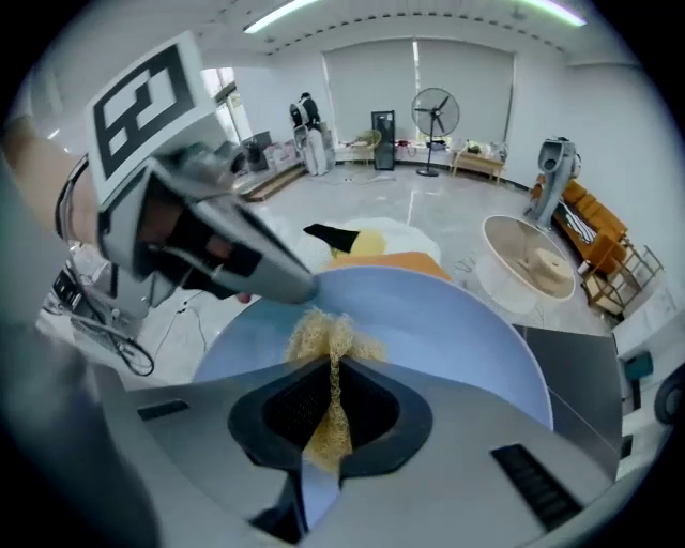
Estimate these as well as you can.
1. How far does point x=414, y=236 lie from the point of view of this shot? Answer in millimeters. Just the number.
959
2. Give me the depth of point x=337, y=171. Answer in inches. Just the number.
107.5
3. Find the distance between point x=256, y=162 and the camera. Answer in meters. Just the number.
2.922
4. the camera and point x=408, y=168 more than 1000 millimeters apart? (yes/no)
yes
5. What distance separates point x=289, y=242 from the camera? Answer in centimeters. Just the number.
152.0
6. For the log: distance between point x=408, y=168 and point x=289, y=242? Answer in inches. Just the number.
97.8
